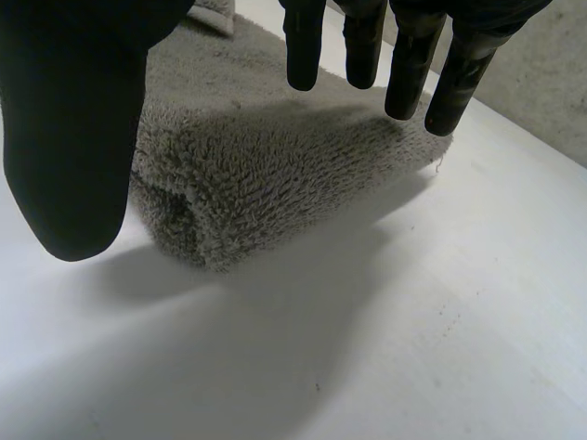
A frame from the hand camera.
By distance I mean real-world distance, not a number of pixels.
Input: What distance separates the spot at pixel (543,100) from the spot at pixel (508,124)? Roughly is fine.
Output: Somewhere around 7 cm.
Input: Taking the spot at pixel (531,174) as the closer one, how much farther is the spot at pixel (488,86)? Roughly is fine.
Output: I'd say 16 cm.
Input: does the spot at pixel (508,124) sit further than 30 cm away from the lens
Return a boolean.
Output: true
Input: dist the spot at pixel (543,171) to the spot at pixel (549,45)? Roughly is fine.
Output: The distance is about 22 cm.
